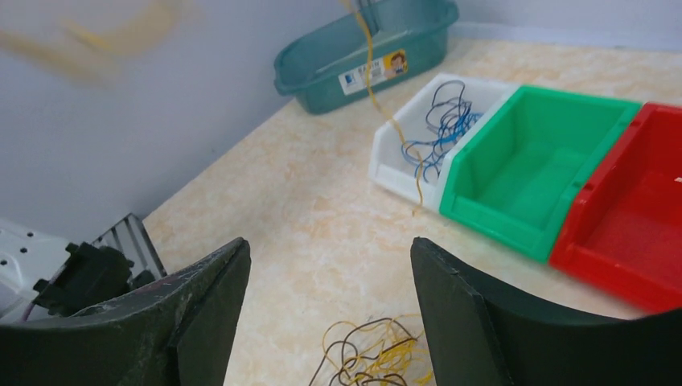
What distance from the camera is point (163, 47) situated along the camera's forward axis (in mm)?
647

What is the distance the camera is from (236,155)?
723 mm

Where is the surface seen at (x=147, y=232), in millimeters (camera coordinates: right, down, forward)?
(-366, 71, 653)

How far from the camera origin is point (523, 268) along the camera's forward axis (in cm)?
35.0

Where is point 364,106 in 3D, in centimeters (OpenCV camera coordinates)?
(4.5, -16.9, 66.4)

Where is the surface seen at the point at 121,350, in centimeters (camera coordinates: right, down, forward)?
(-3.9, 2.7, 6.0)

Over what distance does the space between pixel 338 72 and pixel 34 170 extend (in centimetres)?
55.7

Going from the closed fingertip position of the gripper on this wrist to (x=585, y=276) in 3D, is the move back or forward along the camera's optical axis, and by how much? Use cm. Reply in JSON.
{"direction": "forward", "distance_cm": 14.5}

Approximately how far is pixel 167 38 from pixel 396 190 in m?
0.528

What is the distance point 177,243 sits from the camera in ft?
1.953

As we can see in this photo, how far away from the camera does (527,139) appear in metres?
0.443

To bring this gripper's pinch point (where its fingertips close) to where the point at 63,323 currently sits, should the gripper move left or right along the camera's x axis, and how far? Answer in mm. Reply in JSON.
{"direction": "left", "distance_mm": 41}

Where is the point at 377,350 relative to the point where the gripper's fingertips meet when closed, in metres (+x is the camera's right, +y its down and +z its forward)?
(0.041, 0.136, 0.201)

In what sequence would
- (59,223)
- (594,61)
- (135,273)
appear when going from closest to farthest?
1. (594,61)
2. (135,273)
3. (59,223)

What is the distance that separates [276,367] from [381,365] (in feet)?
0.393

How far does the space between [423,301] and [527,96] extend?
0.368 metres

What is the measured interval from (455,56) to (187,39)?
1.697 ft

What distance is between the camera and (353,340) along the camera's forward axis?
1.201 ft

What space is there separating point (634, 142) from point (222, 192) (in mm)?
596

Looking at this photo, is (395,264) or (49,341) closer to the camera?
(49,341)

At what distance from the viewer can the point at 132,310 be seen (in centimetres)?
7.3

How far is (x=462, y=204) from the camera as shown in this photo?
1.231 feet

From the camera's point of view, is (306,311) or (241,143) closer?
(306,311)

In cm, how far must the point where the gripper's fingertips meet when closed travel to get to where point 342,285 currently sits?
28.3

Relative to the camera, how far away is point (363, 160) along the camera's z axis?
0.558 meters

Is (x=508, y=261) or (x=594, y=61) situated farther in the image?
(x=594, y=61)

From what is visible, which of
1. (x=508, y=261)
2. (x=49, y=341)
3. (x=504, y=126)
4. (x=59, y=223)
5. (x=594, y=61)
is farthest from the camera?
(x=59, y=223)
